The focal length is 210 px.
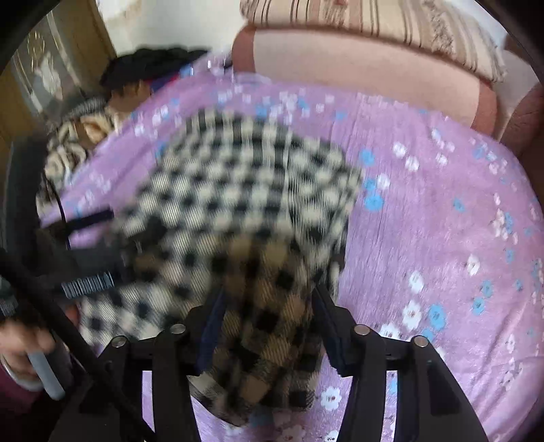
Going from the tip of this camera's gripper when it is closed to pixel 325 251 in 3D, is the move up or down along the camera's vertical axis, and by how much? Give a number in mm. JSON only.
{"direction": "up", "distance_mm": 25}

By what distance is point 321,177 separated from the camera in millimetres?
186

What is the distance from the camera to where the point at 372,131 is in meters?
0.281

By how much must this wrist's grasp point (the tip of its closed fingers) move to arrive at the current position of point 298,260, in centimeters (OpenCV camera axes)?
(1.8, -1.9, 0.3)

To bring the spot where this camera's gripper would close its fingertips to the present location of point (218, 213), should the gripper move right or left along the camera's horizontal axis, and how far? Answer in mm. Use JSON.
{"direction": "left", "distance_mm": 43}

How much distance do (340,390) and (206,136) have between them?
28.8 centimetres

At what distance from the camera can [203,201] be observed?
7.09 inches

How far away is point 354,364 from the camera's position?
0.061 metres

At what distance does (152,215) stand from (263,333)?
13.9 cm

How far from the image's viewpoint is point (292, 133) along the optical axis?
19.5 cm

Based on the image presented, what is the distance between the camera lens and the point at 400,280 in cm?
16.6

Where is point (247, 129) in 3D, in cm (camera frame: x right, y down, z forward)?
(-2.1, -11.0, 20.0)

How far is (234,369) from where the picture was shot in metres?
0.116

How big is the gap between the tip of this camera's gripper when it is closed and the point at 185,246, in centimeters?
7.6

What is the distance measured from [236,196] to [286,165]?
0.057 meters

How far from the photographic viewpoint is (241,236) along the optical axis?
0.148 metres

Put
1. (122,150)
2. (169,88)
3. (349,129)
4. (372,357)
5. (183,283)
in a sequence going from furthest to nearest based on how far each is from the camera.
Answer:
(169,88) → (122,150) → (349,129) → (183,283) → (372,357)

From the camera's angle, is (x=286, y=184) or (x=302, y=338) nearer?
(x=302, y=338)

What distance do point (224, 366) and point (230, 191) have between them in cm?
14.1

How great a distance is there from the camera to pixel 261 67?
1.447ft

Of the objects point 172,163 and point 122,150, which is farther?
point 122,150

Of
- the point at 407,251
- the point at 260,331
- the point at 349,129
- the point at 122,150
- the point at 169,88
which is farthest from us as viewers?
the point at 169,88

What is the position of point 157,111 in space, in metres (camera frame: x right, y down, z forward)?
(-0.288, -0.321, 0.421)

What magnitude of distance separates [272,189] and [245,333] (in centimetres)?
11.6

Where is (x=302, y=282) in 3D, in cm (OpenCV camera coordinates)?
(2.1, 3.0, 12.6)

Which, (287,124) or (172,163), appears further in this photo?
(287,124)

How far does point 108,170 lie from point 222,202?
0.355m
